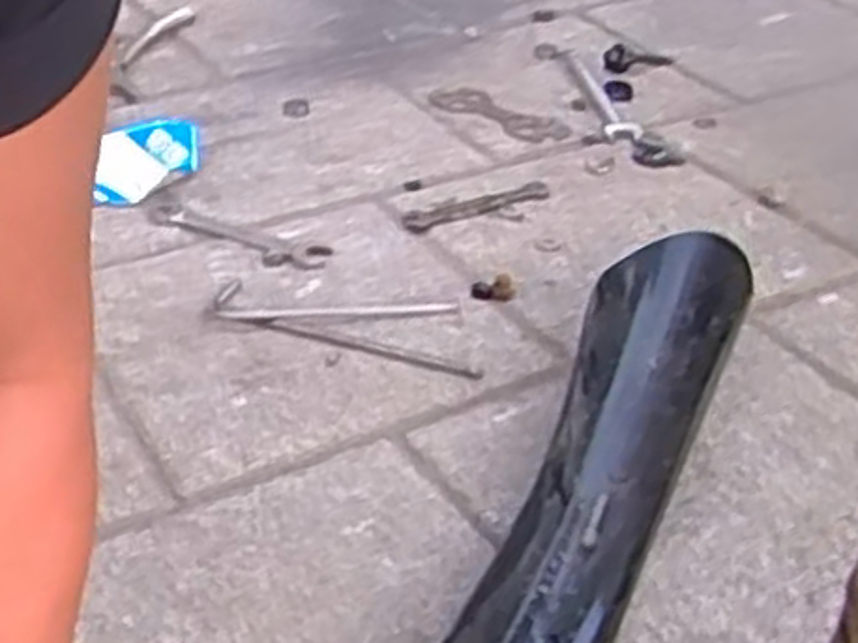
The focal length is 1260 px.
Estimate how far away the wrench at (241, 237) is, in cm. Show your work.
Edge pixels: (147, 213), (324, 263)
Real size across the view ≈ 13.0 cm
Size in the image = √((324 − 147)² + (263 − 213)²) = 184 px
Distance from the camera = focal length × real size / size in the image = 1260 × 13.0 / 184 = 89.0 cm
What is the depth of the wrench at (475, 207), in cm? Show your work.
Edge pixels: (402, 226), (547, 185)
Real size across the view ≈ 11.0 cm
Size in the image = √((547 − 402)² + (226 − 185)²) = 151 px
Distance from the camera = focal length × real size / size in the image = 1260 × 11.0 / 151 = 91.8 cm
